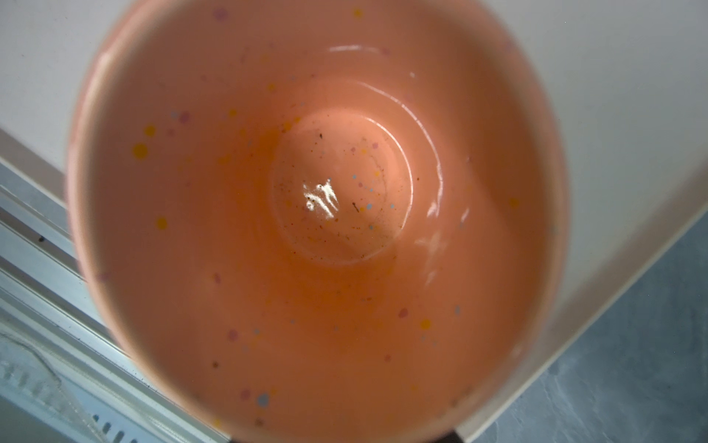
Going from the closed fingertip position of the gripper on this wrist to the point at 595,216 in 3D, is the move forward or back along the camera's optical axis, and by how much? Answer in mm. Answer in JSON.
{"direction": "forward", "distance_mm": 36}

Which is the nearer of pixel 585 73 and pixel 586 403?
pixel 585 73

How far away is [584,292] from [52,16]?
1.025ft

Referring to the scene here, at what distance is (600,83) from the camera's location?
0.12 metres

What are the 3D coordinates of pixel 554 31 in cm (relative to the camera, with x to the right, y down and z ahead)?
(9.8, -8.0, 11.7)

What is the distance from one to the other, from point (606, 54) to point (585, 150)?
41 millimetres

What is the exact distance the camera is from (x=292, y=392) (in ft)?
0.21

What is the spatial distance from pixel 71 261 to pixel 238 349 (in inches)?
6.90

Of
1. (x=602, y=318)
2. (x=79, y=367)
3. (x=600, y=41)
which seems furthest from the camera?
(x=79, y=367)

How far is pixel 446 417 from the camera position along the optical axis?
0.05m

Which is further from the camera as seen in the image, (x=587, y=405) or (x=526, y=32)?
(x=587, y=405)

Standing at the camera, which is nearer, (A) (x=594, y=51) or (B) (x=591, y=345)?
(A) (x=594, y=51)

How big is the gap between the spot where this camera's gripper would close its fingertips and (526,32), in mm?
159

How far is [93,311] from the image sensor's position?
0.541 ft

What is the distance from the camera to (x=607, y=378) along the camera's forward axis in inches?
5.93

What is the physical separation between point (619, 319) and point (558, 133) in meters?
0.11

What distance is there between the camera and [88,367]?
0.565 feet

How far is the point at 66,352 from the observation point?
0.17 meters

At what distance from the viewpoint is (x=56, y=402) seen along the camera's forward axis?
17.9 centimetres

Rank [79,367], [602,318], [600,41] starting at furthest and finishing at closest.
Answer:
[79,367] > [602,318] > [600,41]

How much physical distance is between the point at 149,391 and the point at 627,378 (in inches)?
12.16

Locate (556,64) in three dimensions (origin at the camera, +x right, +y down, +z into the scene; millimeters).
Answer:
(102, -67, 119)

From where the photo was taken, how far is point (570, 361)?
0.15 m

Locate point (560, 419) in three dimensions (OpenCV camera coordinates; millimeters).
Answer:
(137, 122, 158)

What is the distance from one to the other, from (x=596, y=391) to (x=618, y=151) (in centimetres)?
13.5

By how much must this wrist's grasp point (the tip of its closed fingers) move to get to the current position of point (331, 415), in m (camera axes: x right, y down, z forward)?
(-0.002, -0.006, -0.035)

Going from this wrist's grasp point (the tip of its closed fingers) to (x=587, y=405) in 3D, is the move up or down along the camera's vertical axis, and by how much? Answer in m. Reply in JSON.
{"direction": "down", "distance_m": 0.061}
